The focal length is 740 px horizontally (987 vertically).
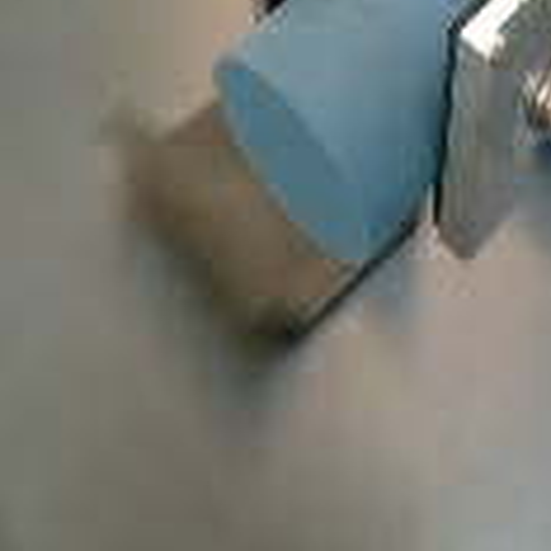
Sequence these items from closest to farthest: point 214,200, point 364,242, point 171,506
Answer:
point 364,242 < point 171,506 < point 214,200

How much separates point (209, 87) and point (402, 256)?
14.0 cm

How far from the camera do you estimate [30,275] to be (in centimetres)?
36.8

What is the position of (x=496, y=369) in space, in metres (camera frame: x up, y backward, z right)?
(-0.032, -0.329, 0.102)

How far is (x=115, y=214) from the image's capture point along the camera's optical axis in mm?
383

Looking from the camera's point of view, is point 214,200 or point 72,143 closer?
point 214,200

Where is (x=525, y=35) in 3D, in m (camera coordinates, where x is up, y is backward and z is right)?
(0.026, -0.101, 0.036)

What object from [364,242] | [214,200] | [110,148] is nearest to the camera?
[364,242]

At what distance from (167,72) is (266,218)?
0.355 feet

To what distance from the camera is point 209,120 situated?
40.1cm

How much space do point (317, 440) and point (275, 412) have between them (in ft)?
0.070

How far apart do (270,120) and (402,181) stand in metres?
0.024

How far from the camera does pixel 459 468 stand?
1.008 feet

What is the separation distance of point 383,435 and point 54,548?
0.139 meters

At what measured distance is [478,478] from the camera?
1.001 feet

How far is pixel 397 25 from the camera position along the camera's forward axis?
0.396 ft

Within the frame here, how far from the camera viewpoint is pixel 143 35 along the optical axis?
0.447 m

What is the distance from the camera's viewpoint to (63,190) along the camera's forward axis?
0.393 metres

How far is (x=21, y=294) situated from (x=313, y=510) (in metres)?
0.162

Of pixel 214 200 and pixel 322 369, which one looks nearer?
pixel 322 369

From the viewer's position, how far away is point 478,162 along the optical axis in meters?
0.112

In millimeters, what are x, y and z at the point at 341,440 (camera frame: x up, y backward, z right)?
(-53, -317, 29)

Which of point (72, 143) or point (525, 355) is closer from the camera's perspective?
point (525, 355)
